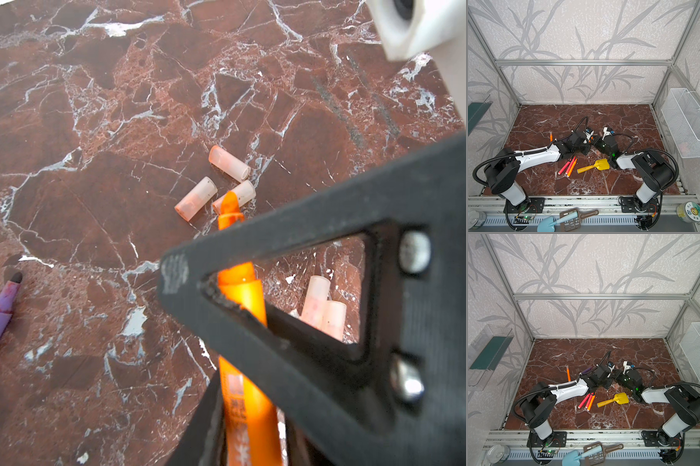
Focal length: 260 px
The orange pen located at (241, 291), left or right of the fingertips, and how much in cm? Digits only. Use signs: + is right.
-0.4
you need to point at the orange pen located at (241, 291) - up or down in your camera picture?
up
